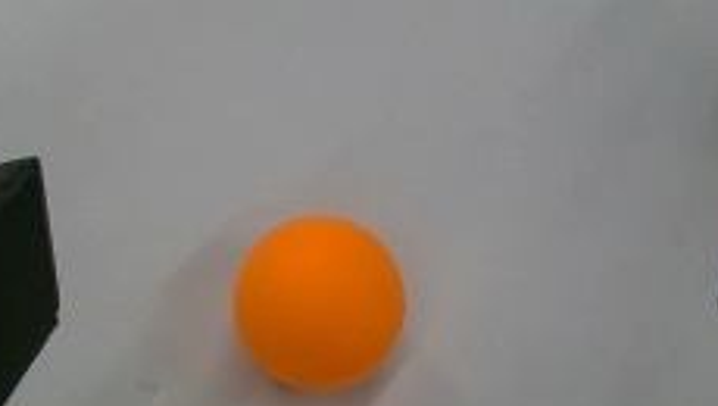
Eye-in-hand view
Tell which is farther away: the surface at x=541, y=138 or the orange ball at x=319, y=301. That's the surface at x=541, y=138.
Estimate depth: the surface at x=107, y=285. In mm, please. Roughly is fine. Looks like 171 mm.
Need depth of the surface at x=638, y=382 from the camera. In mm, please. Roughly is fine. Depth: 189 mm.
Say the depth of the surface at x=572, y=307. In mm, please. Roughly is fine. 196 mm from the camera.
